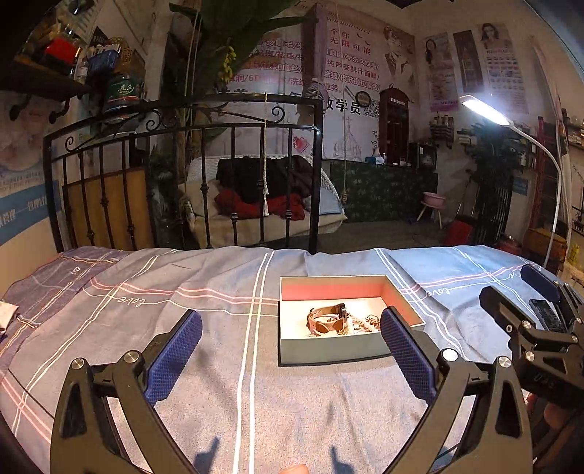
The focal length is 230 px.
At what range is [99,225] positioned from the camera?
0.687m

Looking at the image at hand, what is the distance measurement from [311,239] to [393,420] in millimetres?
879

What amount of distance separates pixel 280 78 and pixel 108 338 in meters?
2.873

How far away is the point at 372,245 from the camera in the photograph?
6.405ft

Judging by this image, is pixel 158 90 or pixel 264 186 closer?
pixel 264 186

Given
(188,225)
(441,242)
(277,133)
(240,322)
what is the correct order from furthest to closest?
(277,133) > (441,242) > (188,225) > (240,322)

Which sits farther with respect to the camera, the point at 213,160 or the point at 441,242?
the point at 441,242

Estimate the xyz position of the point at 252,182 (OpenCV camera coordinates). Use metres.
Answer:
(-0.274, -0.450, 1.525)

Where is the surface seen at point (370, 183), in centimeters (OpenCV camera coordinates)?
(93.9, -74.3, 249.1)

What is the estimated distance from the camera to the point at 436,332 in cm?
28.6

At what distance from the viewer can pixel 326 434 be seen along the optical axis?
0.522ft

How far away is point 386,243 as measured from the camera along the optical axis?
201.9 centimetres

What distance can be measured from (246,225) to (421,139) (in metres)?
3.190

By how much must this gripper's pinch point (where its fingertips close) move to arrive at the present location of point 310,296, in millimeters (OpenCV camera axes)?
(34, 55, 262)

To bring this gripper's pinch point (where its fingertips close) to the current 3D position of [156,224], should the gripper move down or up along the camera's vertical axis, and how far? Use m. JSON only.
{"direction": "up", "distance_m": 0.121}

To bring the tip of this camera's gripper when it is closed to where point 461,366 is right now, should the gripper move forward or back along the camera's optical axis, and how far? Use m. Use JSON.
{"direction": "back", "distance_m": 0.079}

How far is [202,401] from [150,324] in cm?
17.0

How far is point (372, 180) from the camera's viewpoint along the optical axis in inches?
98.07

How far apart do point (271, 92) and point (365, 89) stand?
1346mm

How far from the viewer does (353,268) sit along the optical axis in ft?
1.645

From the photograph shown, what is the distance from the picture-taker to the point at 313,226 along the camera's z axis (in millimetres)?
992

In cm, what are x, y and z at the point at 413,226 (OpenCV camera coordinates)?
(155.8, -24.6, 256.6)

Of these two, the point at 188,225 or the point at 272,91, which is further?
the point at 272,91

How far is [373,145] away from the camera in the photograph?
2.769 metres

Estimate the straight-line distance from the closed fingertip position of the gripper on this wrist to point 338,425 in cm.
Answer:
15.8

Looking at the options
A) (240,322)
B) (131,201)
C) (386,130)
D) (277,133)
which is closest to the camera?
(240,322)

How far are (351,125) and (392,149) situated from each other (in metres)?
0.702
